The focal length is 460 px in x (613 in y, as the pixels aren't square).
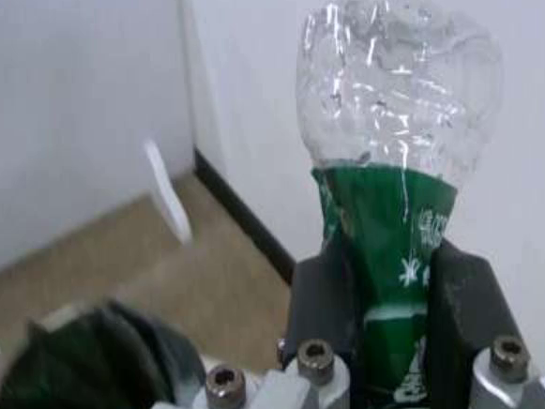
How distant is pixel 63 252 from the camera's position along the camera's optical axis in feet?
3.11

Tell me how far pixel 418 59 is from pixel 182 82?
3.021 ft

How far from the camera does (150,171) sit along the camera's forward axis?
3.323 feet

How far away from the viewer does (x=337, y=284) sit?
0.339ft

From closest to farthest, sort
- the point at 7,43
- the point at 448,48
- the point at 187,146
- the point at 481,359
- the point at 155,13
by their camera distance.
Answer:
1. the point at 481,359
2. the point at 448,48
3. the point at 7,43
4. the point at 155,13
5. the point at 187,146

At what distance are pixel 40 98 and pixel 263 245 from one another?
0.43 metres

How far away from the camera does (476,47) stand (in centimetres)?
10.5

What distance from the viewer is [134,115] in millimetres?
951

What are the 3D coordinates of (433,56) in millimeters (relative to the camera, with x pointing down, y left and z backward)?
(-26, -38, -105)

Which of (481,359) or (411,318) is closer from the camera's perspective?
(481,359)

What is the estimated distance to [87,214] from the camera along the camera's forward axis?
3.151 feet

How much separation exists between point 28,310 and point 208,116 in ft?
1.41

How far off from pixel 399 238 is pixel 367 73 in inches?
1.19

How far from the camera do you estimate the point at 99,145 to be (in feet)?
3.05

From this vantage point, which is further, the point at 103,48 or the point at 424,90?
the point at 103,48

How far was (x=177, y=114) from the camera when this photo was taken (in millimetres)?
1007

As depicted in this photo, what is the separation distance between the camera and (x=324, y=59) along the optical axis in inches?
4.47

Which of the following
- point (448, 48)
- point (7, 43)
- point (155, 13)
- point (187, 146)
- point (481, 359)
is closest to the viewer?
point (481, 359)

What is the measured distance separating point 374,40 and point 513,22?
14.27 inches

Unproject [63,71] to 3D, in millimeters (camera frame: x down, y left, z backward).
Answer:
(-163, 343, -845)

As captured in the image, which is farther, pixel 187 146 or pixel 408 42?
pixel 187 146

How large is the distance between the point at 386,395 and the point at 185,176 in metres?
0.99

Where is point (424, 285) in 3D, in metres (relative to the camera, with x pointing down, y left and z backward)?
(0.015, -0.037, -0.106)
